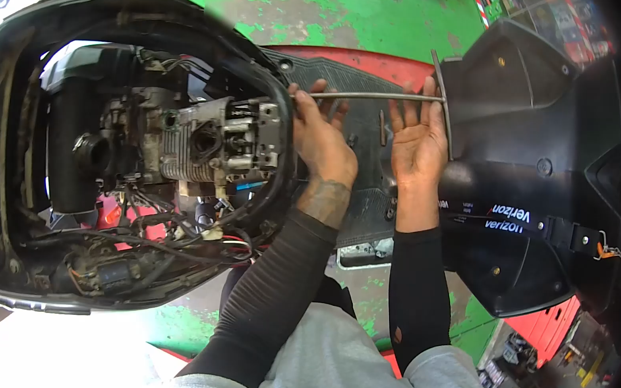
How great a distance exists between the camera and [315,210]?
295mm

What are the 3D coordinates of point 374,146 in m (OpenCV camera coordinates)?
(0.144, -0.105, 0.523)

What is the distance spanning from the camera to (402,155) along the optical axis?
0.326 meters

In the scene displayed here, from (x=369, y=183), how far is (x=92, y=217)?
41.01 inches

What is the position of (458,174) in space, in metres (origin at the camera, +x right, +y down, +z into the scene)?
(0.256, -0.036, 0.363)

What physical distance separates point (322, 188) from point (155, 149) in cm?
28.6

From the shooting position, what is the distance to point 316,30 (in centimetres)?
114.9

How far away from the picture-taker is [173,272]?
27.1 centimetres

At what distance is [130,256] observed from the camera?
0.234 m

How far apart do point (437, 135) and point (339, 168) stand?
147mm

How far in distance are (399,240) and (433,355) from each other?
17.5 centimetres

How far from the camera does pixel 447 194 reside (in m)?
0.409

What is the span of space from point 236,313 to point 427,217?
0.277 metres

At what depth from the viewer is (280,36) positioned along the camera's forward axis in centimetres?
113.4

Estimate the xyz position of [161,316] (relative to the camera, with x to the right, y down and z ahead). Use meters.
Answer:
(-0.992, 0.833, 1.278)

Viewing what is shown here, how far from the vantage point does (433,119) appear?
0.300 metres

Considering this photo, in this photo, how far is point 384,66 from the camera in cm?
75.1
